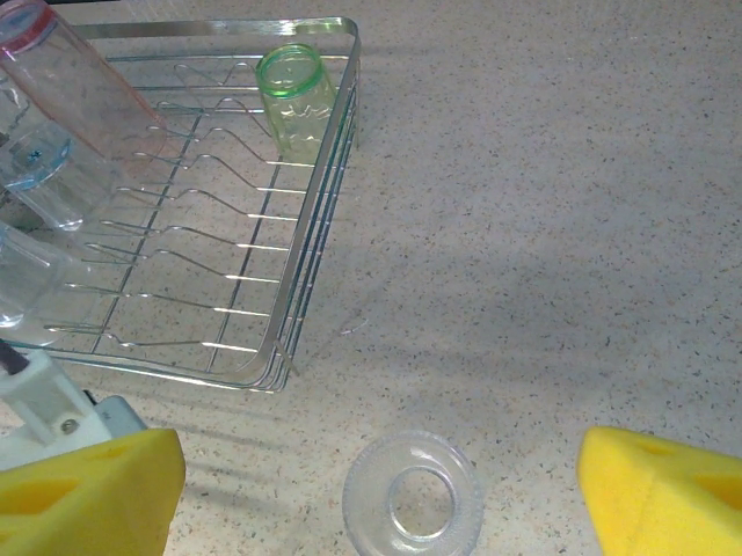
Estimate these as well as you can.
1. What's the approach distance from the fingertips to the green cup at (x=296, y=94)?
31.6 centimeters along the approach axis.
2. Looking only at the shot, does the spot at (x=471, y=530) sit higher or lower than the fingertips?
In the shot, the spot at (x=471, y=530) appears lower than the fingertips.
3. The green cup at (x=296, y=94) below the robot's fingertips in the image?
No.
